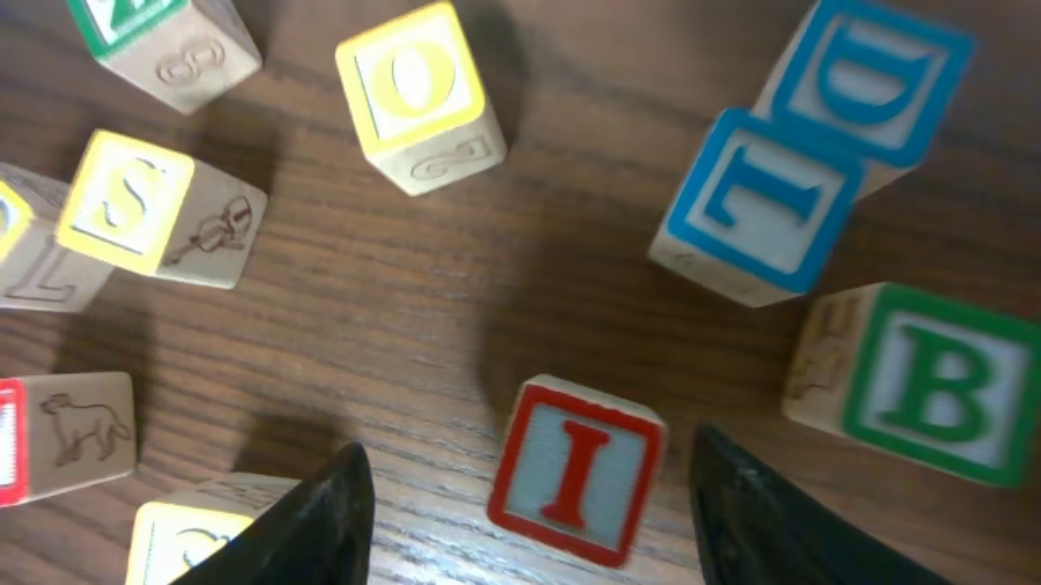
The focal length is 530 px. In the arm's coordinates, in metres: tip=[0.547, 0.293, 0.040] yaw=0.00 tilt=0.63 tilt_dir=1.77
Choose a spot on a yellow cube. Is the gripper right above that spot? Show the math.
Yellow cube: pixel (160, 216)
Spot straight below the gripper: (521, 475)
Gap right in the picture ≈ -0.086 m
Gap up in the picture ≈ 0.056 m
Picture right, in the arm's axes = (cos(yaw), sin(yaw)) = (cos(0.00), sin(0.00)) = (1.000, 0.000)
Picture up, in the arm's axes = (-sin(yaw), cos(yaw)) = (0.000, 1.000)
Move = gap right × picture right + gap up × picture up = -0.086 × (1.000, 0.000) + 0.056 × (0.000, 1.000) = (-0.086, 0.056) m
New position = tip + move = (0.547, 0.293) + (-0.086, 0.056) = (0.461, 0.349) m
Distance to move = √((-0.086)² + 0.056²) = 0.103 m
Lined up (within 0.02 m)? 0.103 ≥ 0.02, so no
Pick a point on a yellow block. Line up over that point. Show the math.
Yellow block: pixel (132, 181)
Spot straight below the gripper: (521, 475)
Gap right in the picture ≈ -0.094 m
Gap up in the picture ≈ 0.065 m
Picture right, in the arm's axes = (cos(yaw), sin(yaw)) = (cos(0.00), sin(0.00)) = (1.000, 0.000)
Picture up, in the arm's axes = (-sin(yaw), cos(yaw)) = (0.000, 1.000)
Move = gap right × picture right + gap up × picture up = -0.094 × (1.000, 0.000) + 0.065 × (0.000, 1.000) = (-0.094, 0.065) m
New position = tip + move = (0.547, 0.293) + (-0.094, 0.065) = (0.453, 0.358) m
Distance to move = √((-0.094)² + 0.065²) = 0.114 m
Already lined up (within 0.02 m)? 0.114 ≥ 0.02, so no
